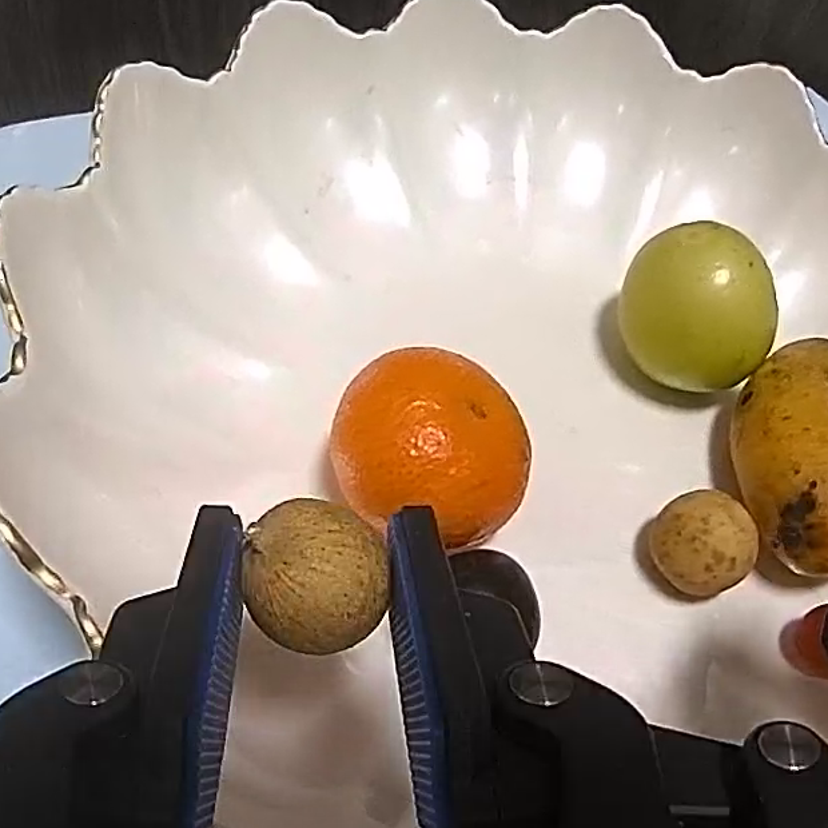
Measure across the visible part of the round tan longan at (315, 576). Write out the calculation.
Physical span ≈ 2.2 cm
Edge pixels: (315, 498), (315, 656)
Apparent span = 656 - 498 = 158 px
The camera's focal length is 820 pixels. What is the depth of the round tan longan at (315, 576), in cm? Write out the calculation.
Depth = focal length × physical span / apparent span = 820 × 2.2 / 158 = 11.4 cm
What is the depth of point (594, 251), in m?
0.26
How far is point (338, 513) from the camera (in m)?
0.11
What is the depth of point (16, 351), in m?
0.16
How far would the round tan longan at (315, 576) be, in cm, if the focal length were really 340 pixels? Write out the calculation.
Depth = focal length × physical span / apparent span = 340 × 2.2 / 158 = 4.7 cm
